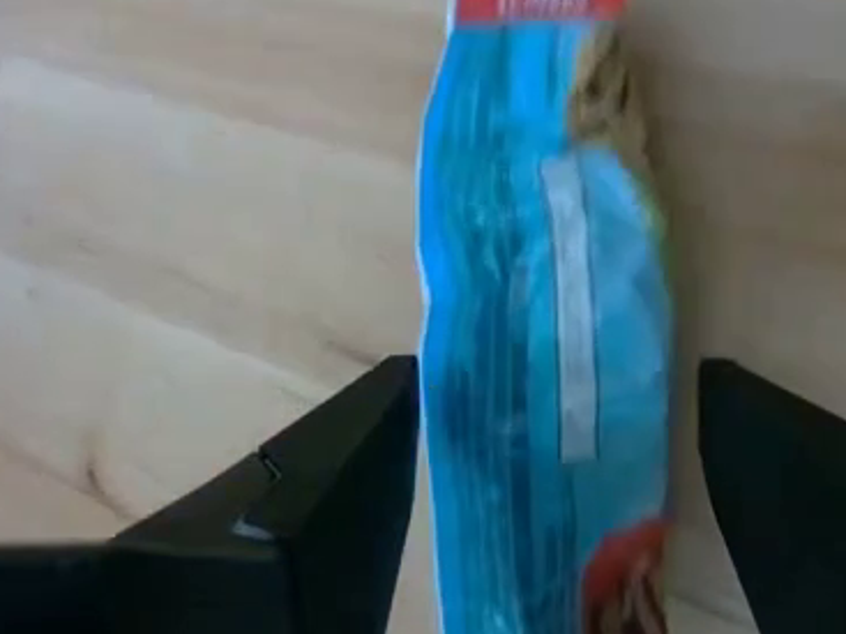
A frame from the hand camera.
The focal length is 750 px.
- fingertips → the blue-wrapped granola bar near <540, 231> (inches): 1.0
